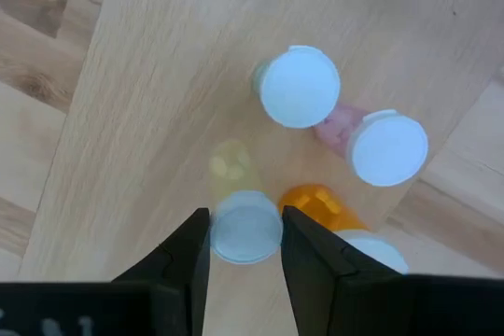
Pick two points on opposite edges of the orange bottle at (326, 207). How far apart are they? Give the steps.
Actual size ≈ 4.5 cm
Endpoints: (286, 192), (361, 221)
Apparent size = √((361 - 286)² + (221 - 192)²) = 80 px
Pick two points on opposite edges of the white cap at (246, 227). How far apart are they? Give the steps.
Actual size ≈ 2.4 cm
Endpoints: (246, 190), (246, 263)
Apparent size = 263 - 190 = 73 px
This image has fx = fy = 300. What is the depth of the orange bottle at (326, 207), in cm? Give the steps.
Distance = focal length · actual size / apparent size = 300 · 4.5 / 80 = 16.9 cm
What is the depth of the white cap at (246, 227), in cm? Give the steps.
Distance = focal length · actual size / apparent size = 300 · 2.4 / 73 = 9.9 cm
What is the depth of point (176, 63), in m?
0.160
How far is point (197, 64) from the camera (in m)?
0.160
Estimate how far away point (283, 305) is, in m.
0.209
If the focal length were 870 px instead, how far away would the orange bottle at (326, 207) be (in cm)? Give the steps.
Distance = focal length · actual size / apparent size = 870 · 4.5 / 80 = 48.9 cm
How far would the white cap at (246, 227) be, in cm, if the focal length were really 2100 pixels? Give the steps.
Distance = focal length · actual size / apparent size = 2100 · 2.4 / 73 = 69.0 cm
